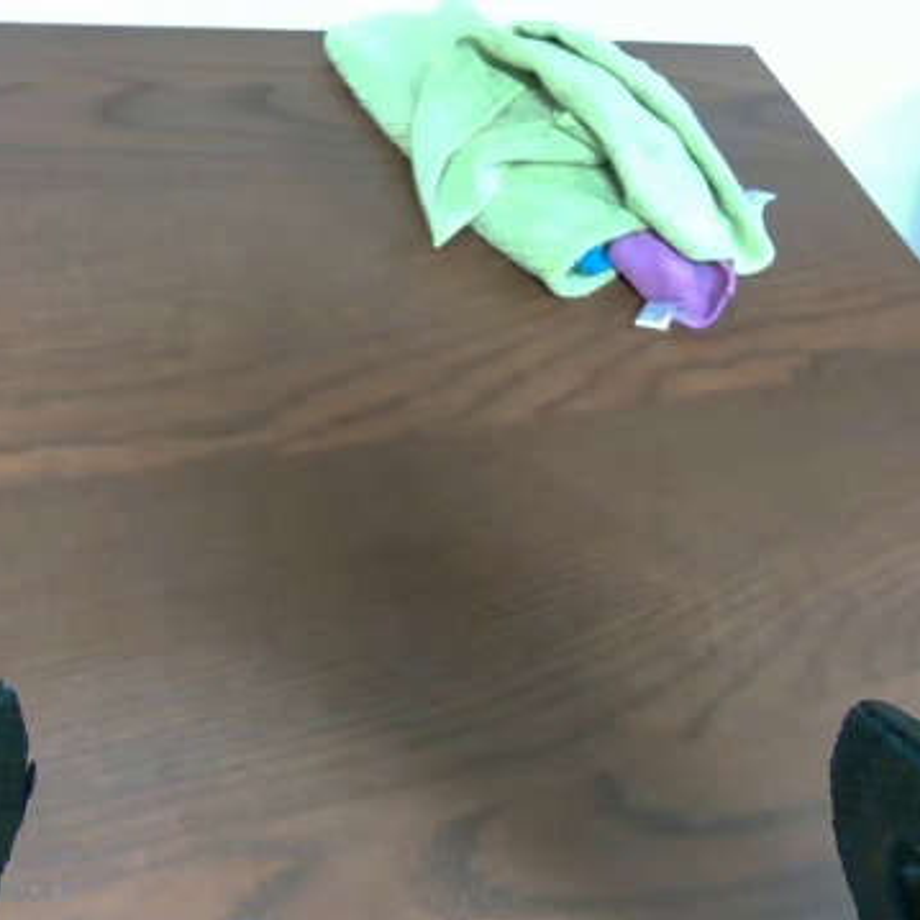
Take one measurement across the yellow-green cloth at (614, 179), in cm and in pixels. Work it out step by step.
Physical span ~ 30.4 cm
Edge pixels: (340, 71), (769, 241)
Apparent span = sqrt((769 - 340)**2 + (241 - 71)**2) = 461 px
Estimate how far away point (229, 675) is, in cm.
34.3
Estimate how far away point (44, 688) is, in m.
0.325
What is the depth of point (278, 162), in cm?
51.5
